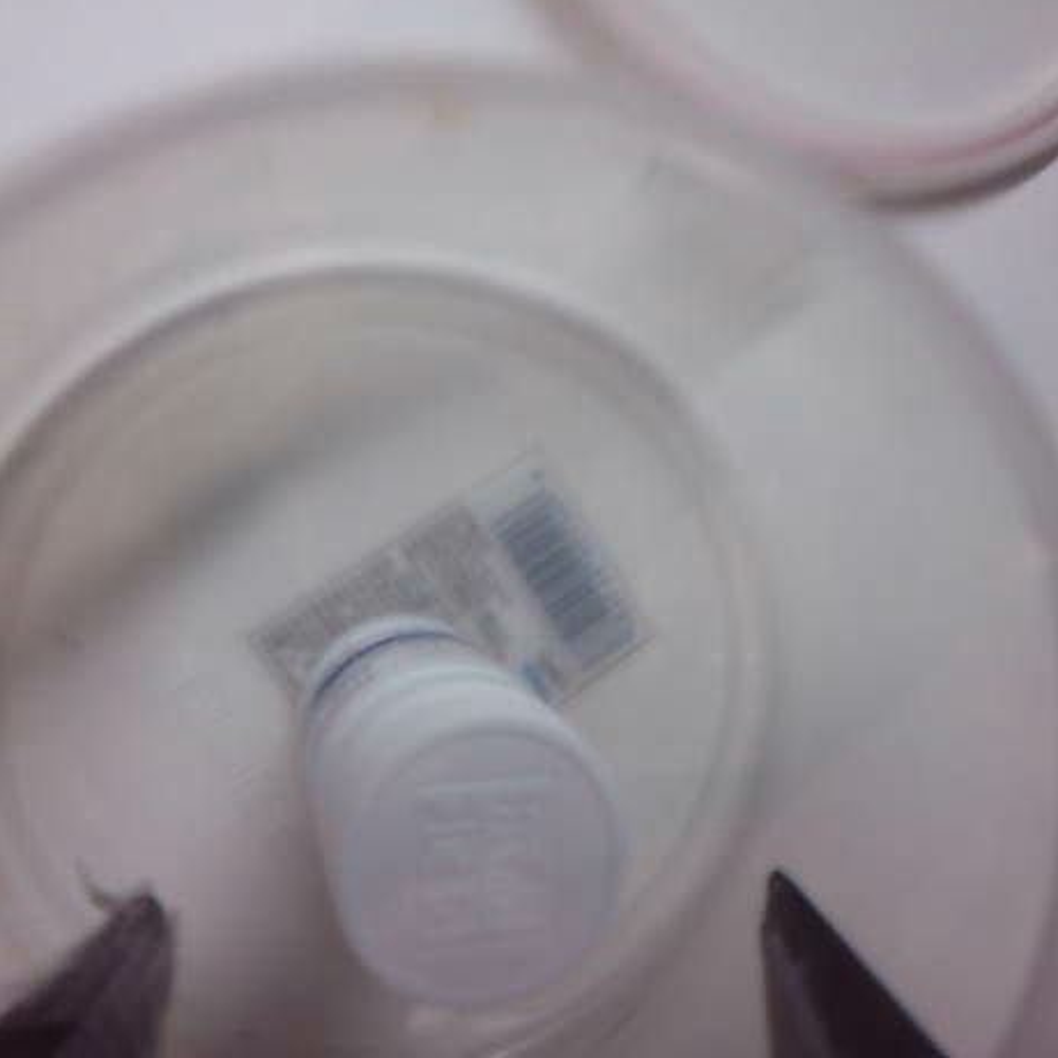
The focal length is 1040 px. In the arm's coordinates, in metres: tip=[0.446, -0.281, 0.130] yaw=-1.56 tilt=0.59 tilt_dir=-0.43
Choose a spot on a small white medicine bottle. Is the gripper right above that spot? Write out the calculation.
Small white medicine bottle: at (465, 838)
Going straight down, the gripper lands at: (438, 878)
Error right in the image ~ 0.003 m
Error up in the image ~ 0.004 m
Image right, in the arm's axes = (cos(yaw), sin(yaw)) = (cos(-1.56), sin(-1.56)) = (0.011, -1.000)
Image up, in the arm's axes = (-sin(yaw), cos(yaw)) = (1.000, 0.011)
Move = error right * image right + error up * image up = 0.003 * (0.011, -1.000) + 0.004 * (1.000, 0.011) = (0.004, -0.003) m
New position = tip + move = (0.446, -0.281) + (0.004, -0.003) = (0.450, -0.284) m
Length of the move = sqrt(0.004**2 + (-0.003)**2) = 0.005 m
Lined up (within 0.02 m)? 0.005 < 0.02, so yes
